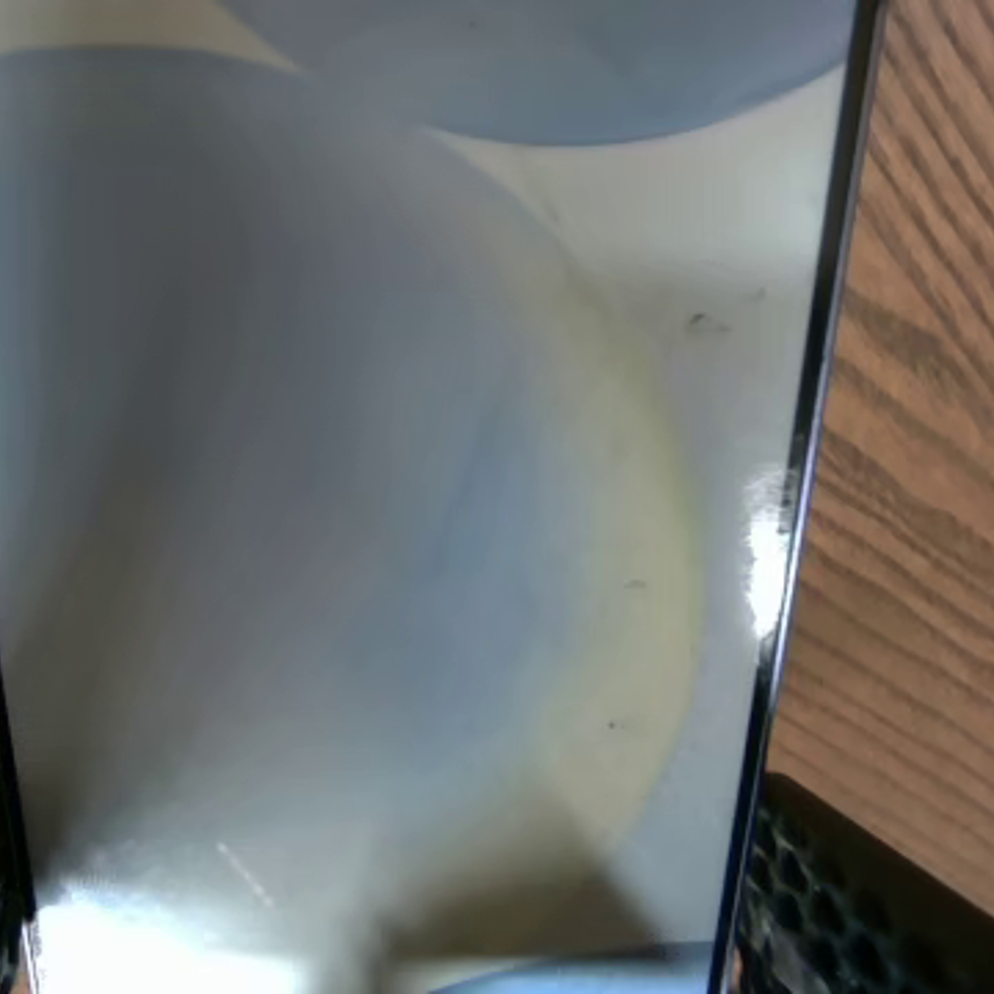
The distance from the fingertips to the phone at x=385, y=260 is 58 mm.
